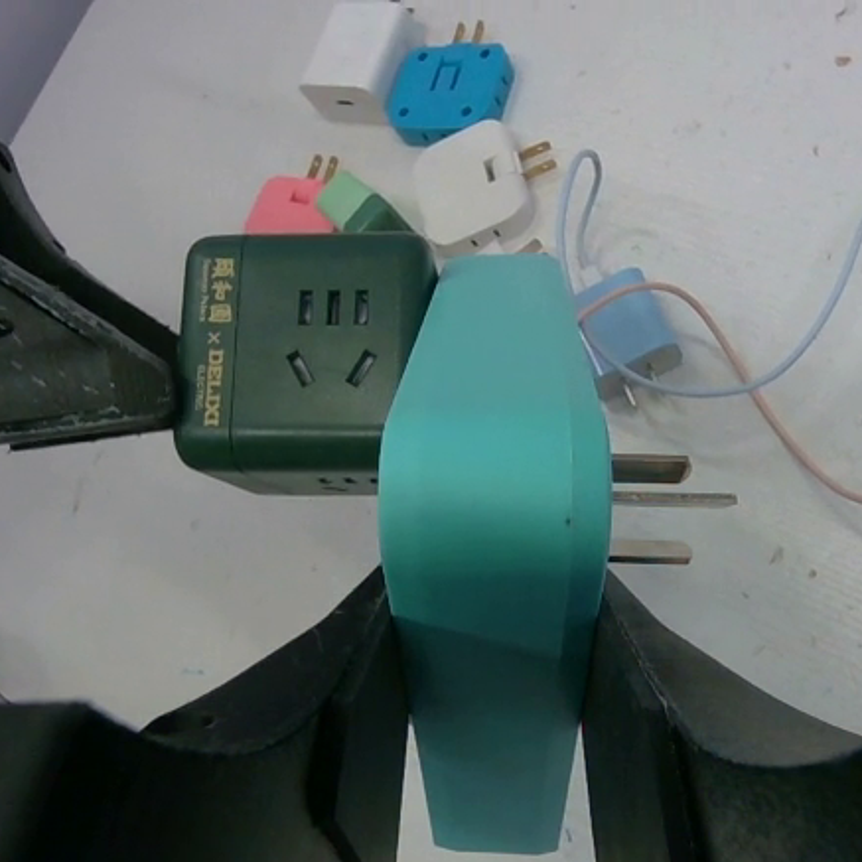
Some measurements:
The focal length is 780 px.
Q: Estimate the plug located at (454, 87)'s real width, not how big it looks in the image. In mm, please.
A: 71mm.
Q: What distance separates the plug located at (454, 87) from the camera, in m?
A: 0.415m.
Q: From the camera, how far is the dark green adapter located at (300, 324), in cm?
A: 17.2cm.
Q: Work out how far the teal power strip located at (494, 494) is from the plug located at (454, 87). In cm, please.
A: 38.1cm.
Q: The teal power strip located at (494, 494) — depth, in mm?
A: 102mm.
